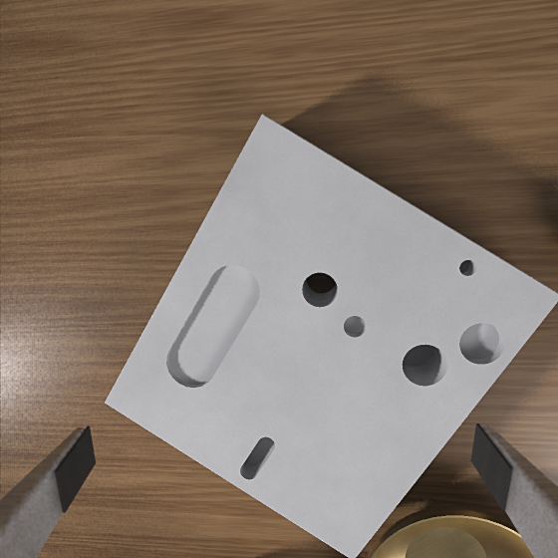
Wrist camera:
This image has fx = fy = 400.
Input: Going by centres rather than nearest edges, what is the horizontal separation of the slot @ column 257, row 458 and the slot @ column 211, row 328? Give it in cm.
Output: 8.3 centimeters
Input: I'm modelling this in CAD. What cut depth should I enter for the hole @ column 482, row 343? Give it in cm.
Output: 0.7 centimeters
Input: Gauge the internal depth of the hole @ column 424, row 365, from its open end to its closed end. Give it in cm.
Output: 2.9 centimeters
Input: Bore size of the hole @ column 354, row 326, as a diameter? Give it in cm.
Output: 1.2 centimeters
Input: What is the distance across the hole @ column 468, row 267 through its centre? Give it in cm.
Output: 0.8 centimeters
